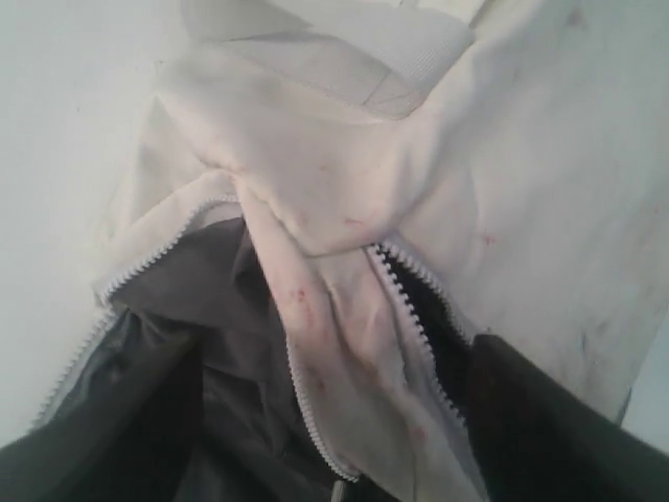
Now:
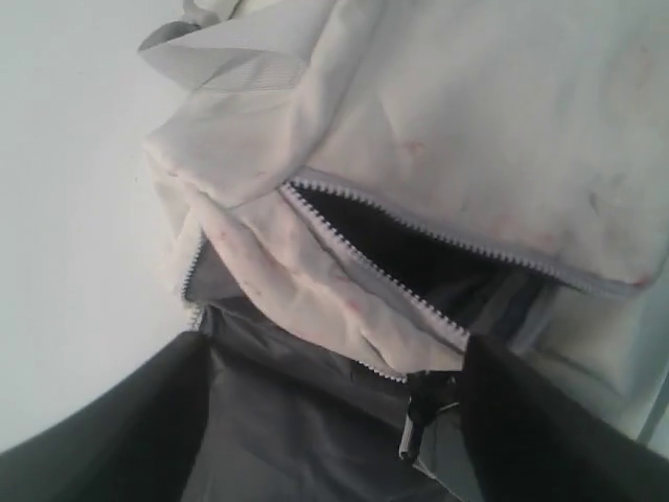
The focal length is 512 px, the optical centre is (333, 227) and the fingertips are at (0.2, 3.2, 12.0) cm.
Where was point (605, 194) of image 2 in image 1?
[593, 339]
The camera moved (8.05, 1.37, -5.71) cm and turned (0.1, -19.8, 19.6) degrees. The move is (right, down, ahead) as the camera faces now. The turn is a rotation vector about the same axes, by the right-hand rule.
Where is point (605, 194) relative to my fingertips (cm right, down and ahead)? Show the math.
Match in image 1: (593, 339)
Lens distortion: small
With the camera's turn undone = (593, 339) rotated by (-0.1, 19.8, -19.6) degrees = (908, 215)
Parallax in x = 908 - 605 = 303 px
Pixels from centre = 908 - 333 = 575 px
Depth = (focal length × move right - pixels from centre × move ahead) / parallax = (512 × 8.05 - 575 × (-5.71)) / 303 = (4121.6 - (-3283.25)) / 303 = 7404.85 / 303 = 24.4 cm
Right of the camera ≈ 12.8 cm
Down from the camera ≈ -1.6 cm
From the fingertips = (right, down, depth) - fingertips = (12.8, -1.6, 24.4) - (0.2, 3.2, 12.0) = (12.6, -4.8, 12.4) cm
Between the fingers? no
